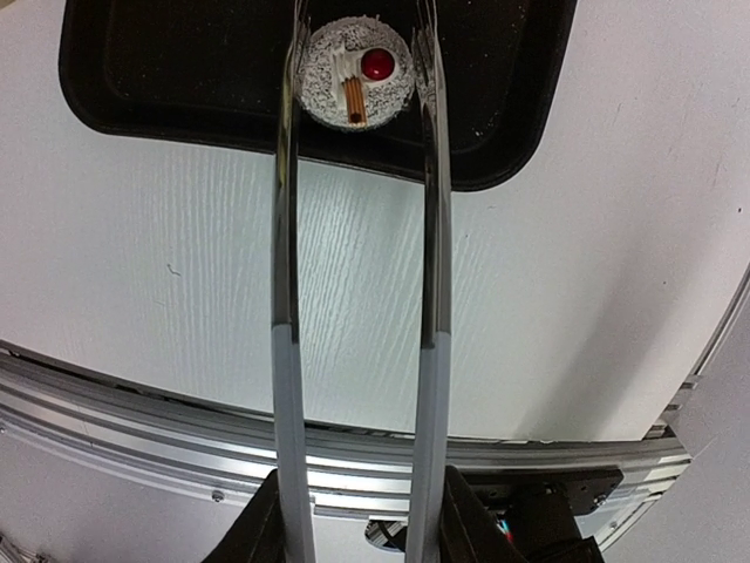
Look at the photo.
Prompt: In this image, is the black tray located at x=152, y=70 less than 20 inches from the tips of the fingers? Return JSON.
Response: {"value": true}

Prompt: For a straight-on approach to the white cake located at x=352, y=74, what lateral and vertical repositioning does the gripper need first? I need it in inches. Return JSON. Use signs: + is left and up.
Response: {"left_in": 0.2, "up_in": 3.8}

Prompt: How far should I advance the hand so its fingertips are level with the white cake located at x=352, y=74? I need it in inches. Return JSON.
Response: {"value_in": 4.3}

